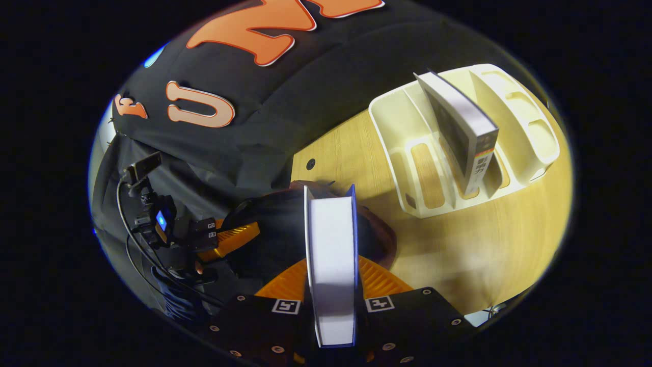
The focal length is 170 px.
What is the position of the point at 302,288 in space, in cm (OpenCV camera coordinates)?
(-1.4, 7.1, 8.5)

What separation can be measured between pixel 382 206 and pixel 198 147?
841 millimetres

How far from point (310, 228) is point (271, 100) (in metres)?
0.475

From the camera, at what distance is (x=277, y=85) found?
35.6cm

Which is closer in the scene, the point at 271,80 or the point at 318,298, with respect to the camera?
the point at 318,298

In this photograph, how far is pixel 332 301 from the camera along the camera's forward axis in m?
0.087

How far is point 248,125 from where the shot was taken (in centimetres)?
52.4

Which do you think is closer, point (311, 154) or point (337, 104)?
point (337, 104)

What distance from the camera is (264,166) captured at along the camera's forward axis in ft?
2.514

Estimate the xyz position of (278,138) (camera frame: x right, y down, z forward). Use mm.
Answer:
(-194, -229, 639)

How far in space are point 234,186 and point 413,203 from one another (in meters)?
0.801

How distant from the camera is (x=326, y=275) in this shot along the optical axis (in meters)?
0.093

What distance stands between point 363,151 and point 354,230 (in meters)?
0.445

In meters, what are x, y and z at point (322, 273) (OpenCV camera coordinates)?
(-0.002, 0.063, 0.094)

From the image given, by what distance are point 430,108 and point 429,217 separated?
278mm

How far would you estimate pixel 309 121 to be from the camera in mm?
540

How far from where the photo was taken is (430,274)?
0.917ft

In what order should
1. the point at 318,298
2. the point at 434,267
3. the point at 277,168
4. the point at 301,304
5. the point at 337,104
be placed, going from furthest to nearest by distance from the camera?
the point at 277,168 > the point at 337,104 > the point at 434,267 > the point at 318,298 > the point at 301,304

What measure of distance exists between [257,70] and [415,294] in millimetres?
501

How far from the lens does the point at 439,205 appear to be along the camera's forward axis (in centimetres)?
30.9

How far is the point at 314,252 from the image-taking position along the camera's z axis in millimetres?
99

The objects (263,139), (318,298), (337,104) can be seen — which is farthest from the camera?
(263,139)

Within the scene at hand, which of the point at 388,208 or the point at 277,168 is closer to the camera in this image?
the point at 388,208
